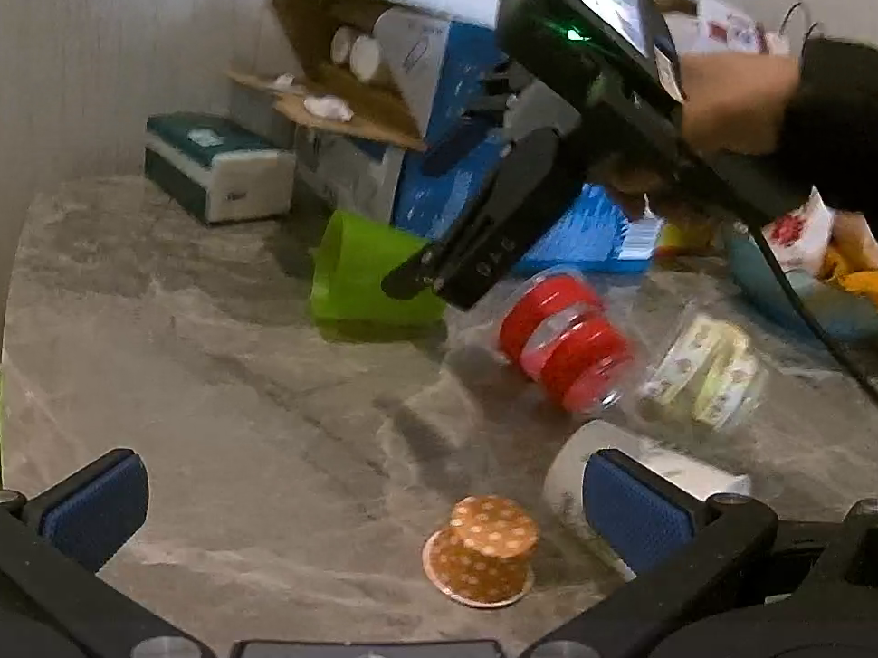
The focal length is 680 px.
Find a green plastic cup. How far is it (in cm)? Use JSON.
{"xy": [356, 252], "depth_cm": 41.5}
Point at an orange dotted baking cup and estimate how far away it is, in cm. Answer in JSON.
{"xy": [477, 559], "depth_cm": 25.4}
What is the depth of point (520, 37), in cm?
21.3
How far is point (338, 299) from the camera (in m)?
0.426
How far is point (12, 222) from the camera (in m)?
0.626
